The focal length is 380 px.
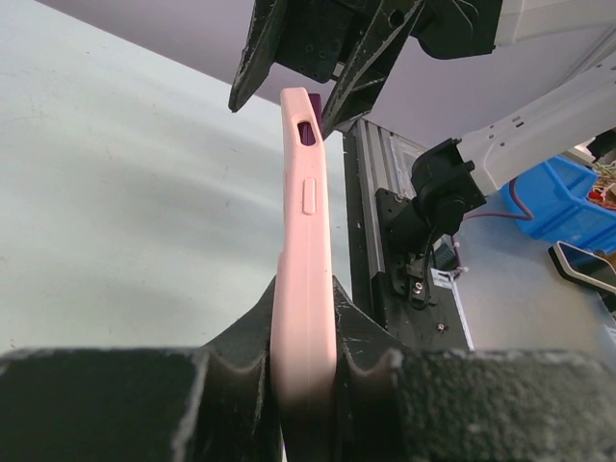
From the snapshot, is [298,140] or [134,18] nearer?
[298,140]

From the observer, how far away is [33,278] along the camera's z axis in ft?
0.978

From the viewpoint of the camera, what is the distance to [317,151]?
126mm

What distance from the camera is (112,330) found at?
0.300 metres

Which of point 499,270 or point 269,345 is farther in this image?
point 499,270

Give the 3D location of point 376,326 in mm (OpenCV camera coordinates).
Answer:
(16, 23, 94)

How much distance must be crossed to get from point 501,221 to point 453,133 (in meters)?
0.202

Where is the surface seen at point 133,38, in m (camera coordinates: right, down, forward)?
(-0.293, -0.323, 0.614)

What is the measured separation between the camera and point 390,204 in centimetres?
57.3

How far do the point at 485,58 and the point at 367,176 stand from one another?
306mm

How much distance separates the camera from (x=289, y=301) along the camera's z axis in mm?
80

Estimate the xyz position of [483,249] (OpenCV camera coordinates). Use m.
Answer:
(0.293, 0.027, 0.637)

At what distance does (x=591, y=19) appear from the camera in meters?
0.304

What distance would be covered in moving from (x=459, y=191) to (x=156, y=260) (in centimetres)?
33.3

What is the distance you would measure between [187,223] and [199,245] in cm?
3.1

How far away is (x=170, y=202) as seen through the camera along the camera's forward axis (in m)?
0.409

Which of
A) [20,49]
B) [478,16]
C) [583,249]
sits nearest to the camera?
[478,16]

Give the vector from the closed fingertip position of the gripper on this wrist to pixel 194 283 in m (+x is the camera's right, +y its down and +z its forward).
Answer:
(-0.109, 0.030, 0.209)

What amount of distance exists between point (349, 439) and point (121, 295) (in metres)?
0.308

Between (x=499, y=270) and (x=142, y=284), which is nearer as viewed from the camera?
(x=142, y=284)

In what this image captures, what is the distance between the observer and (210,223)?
414mm

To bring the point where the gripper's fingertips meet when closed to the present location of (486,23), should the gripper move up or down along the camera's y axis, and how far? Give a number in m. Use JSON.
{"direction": "up", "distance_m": 0.181}

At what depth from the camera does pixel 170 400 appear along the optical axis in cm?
3.2

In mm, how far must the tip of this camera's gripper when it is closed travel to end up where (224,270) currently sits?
250

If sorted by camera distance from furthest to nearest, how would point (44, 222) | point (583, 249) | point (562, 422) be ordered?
point (583, 249)
point (44, 222)
point (562, 422)

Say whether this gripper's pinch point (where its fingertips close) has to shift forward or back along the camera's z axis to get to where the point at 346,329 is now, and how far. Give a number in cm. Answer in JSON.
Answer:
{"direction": "back", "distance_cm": 5.9}

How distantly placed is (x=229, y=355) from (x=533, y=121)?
421mm
